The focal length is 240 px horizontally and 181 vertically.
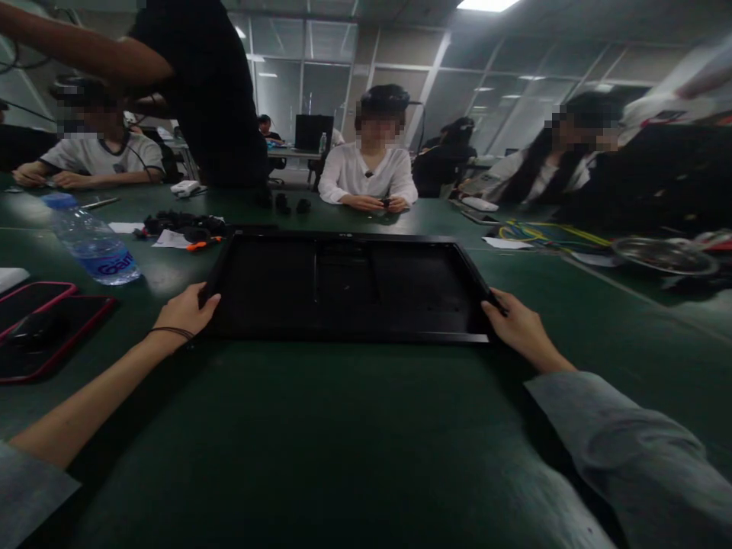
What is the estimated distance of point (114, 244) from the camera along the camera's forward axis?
31.4 cm

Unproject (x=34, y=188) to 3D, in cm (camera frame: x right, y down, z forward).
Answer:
(-137.0, -48.2, 67.9)

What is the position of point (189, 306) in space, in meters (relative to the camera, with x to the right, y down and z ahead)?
(-0.236, 0.058, 0.271)

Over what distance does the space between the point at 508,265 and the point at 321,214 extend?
621 mm

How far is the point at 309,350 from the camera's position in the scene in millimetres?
308

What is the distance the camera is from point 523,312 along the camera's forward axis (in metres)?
0.396

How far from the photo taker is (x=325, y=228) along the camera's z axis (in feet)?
2.576

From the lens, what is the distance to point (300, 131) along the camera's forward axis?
9.044ft

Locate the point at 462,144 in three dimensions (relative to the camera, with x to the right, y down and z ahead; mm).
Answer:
(863, -1631, 2509)

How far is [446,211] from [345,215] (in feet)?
1.533

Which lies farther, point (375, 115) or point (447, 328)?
point (375, 115)

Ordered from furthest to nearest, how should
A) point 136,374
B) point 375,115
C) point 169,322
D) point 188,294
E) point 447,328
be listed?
1. point 375,115
2. point 447,328
3. point 188,294
4. point 169,322
5. point 136,374

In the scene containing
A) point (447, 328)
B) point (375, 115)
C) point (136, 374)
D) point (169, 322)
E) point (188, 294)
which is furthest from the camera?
point (375, 115)

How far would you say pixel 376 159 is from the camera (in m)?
1.160

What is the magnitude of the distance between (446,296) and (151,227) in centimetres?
74.7

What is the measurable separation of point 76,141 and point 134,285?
1.516 m

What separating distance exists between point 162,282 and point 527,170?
1798 mm

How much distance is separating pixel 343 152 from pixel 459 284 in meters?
1.003

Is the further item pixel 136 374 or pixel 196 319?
pixel 196 319

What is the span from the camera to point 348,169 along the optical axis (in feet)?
3.775

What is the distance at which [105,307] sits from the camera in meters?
0.281

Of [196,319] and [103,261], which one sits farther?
[103,261]

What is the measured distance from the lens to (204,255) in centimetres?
48.4
